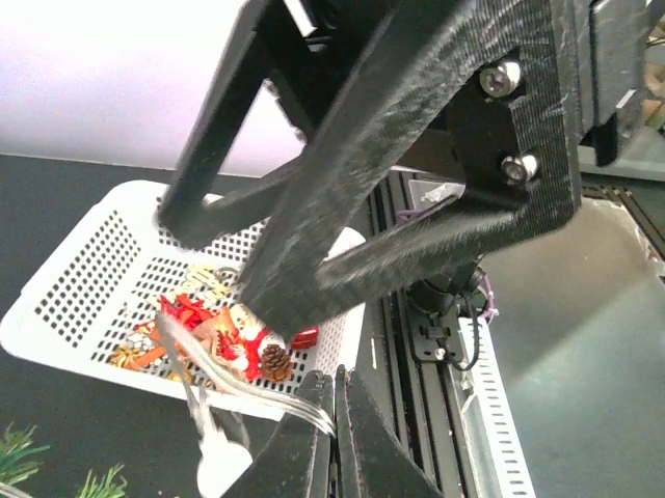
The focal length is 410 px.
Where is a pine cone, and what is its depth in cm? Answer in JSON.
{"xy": [275, 360], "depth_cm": 47.4}
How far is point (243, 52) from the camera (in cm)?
11.6
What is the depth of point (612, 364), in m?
0.595
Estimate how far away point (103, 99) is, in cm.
68.7
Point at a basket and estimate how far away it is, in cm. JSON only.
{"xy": [94, 291], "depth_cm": 50.0}
